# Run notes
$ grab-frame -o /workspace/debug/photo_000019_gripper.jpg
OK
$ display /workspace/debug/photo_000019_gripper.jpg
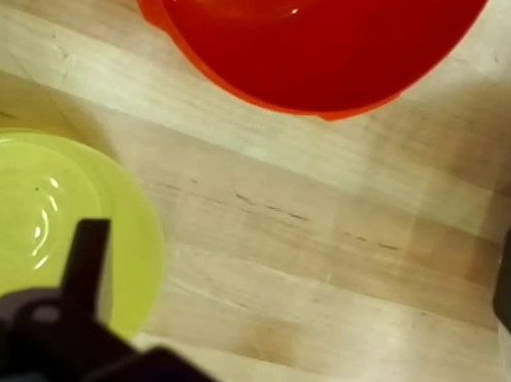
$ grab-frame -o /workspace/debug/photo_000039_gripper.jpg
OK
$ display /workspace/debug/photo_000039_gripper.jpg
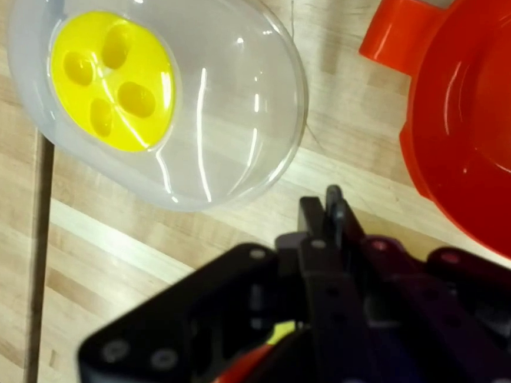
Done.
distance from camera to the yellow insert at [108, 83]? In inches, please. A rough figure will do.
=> 11 inches
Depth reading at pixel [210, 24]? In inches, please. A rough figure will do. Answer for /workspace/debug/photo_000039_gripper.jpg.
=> 11 inches
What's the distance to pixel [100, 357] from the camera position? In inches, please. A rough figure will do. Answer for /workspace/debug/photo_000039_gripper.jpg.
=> 3 inches
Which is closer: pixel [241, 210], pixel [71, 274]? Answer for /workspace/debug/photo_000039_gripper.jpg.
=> pixel [241, 210]
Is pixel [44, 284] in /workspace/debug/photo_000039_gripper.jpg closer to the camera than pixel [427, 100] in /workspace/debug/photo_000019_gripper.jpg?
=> no
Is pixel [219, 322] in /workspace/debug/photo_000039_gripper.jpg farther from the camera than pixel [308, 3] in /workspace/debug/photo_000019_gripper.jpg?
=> no
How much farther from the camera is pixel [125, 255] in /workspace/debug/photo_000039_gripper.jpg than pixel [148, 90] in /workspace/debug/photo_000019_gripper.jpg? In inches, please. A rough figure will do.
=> 3 inches
